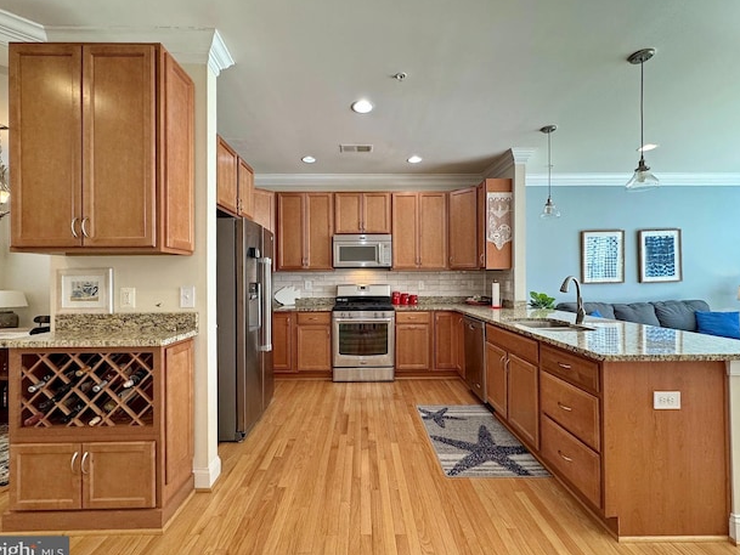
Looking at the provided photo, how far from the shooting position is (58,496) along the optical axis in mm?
1736

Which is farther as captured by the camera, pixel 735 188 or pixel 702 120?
pixel 735 188

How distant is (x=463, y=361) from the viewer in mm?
4273

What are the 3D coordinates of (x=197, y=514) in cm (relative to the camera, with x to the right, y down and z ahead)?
(-90, 123, 189)

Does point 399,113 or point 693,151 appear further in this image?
point 693,151

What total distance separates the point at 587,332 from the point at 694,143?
3.09 metres

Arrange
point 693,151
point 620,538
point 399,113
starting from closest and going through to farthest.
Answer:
point 620,538, point 399,113, point 693,151

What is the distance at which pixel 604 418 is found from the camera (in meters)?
1.74

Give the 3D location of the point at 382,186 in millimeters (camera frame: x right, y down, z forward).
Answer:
(163, -1255, 5021)

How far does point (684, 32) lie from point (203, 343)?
10.8 feet

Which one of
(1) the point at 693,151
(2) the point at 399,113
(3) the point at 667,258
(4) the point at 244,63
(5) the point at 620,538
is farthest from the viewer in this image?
(3) the point at 667,258

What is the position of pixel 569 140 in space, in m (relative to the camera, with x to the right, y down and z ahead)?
(2.04, -1.41, 3.78)

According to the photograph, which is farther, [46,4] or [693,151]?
[693,151]

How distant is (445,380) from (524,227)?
2015 millimetres

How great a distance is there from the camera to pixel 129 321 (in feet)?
6.83

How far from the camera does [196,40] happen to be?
2076 millimetres

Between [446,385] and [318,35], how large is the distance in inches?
142

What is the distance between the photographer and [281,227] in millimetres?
4690

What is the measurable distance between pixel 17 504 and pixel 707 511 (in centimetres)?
325

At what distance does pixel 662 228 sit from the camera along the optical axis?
5.18m

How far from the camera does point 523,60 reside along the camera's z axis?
7.73 feet

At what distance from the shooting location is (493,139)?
3.70m

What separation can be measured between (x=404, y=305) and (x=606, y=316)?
98.7 inches
